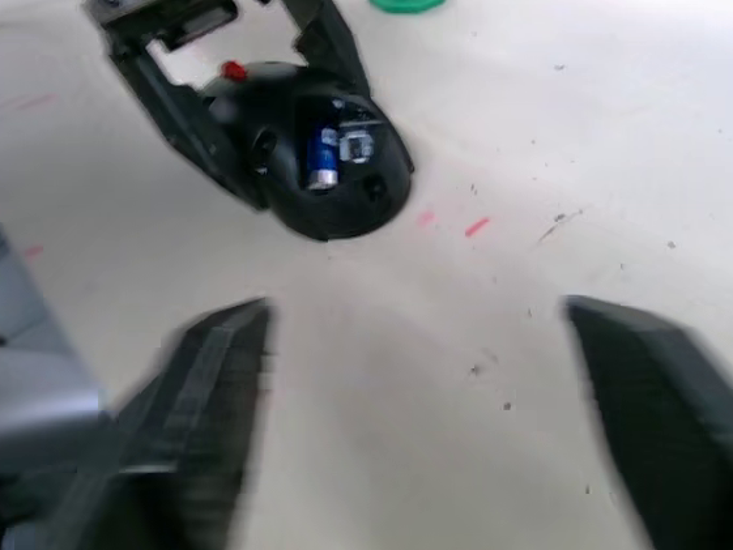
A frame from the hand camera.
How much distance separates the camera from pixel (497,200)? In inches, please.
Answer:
7.4 inches
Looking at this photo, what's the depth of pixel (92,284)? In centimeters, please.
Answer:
18.1 centimeters
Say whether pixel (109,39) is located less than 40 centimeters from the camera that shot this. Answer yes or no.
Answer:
yes
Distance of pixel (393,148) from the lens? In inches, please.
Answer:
7.4 inches
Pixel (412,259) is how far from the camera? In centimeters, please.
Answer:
17.6 centimeters
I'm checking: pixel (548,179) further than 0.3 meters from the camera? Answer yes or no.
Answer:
no
